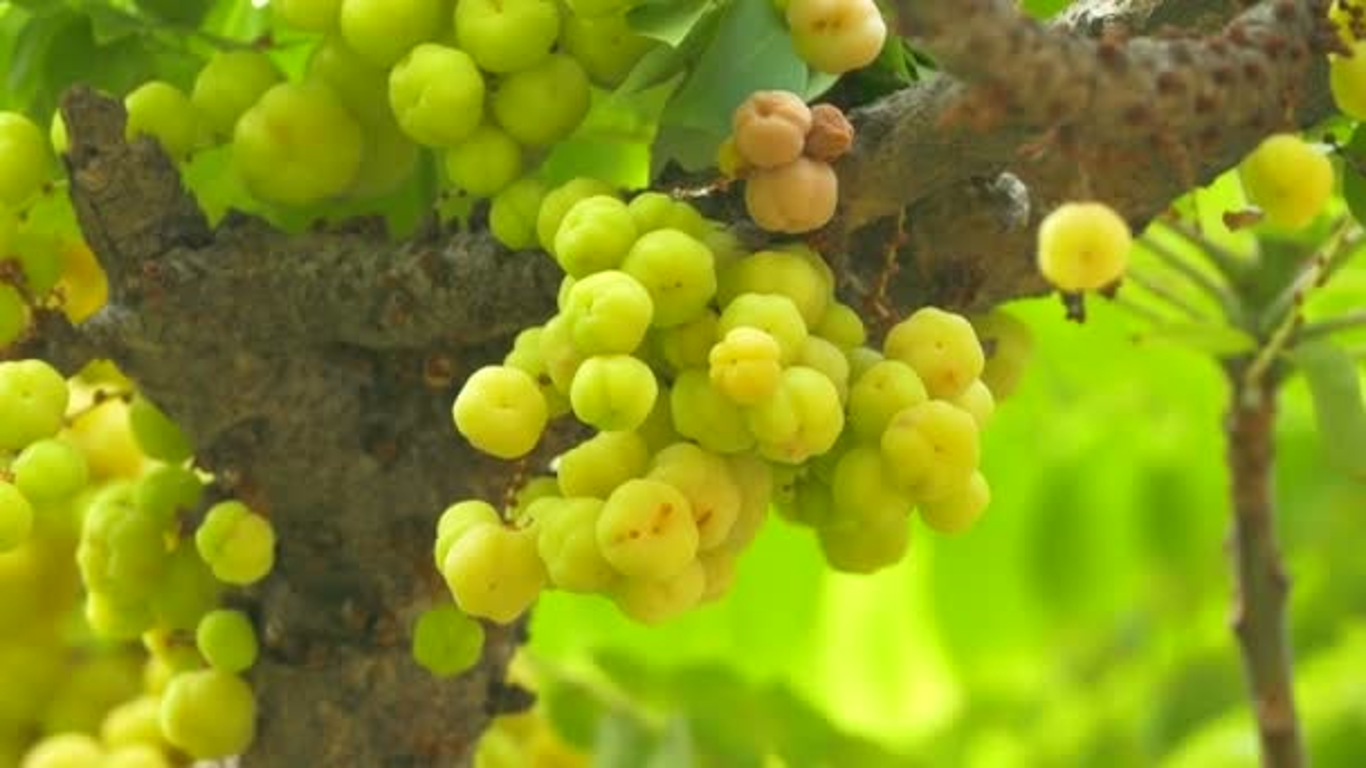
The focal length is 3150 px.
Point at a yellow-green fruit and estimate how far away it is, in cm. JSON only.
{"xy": [495, 571], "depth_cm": 61.0}
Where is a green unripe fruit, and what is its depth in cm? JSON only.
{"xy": [436, 95], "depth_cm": 64.0}
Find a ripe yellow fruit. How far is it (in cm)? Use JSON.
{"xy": [1084, 245], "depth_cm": 53.4}
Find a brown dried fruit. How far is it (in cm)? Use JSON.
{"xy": [794, 196], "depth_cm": 60.9}
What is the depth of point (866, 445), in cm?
61.3
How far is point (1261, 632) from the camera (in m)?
0.88
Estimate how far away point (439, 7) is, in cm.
65.3
